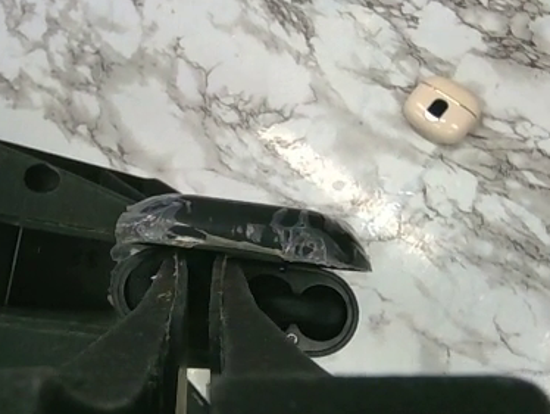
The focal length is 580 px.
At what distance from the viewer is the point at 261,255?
149 mm

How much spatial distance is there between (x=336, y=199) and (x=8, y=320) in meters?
0.351

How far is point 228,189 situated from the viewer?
51.1cm

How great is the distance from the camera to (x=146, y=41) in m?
0.570

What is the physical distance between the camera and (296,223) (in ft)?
0.496

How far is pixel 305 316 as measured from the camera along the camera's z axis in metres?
0.161

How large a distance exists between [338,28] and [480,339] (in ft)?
0.929

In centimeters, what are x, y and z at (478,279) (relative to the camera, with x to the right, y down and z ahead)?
(15.0, 5.3, 44.1)

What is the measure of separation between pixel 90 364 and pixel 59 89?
56.4 cm

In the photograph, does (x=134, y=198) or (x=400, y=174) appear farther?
(x=400, y=174)

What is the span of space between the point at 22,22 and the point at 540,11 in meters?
0.519

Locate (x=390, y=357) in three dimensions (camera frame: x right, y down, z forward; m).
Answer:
(0.086, 0.113, 0.445)

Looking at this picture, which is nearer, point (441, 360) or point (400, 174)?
point (441, 360)

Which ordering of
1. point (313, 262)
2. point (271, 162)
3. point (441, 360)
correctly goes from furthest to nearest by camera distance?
point (271, 162)
point (441, 360)
point (313, 262)

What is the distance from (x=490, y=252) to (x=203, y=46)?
31.5cm

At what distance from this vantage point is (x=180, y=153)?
1.743 ft

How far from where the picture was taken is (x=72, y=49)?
0.593 m

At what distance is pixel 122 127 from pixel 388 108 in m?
0.252

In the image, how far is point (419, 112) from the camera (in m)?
0.460

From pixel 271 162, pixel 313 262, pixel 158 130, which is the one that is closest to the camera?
pixel 313 262

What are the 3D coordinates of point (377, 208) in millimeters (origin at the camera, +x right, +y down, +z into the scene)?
(81, 1, 473)

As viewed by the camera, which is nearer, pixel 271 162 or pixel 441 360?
pixel 441 360

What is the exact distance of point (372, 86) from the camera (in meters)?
0.497
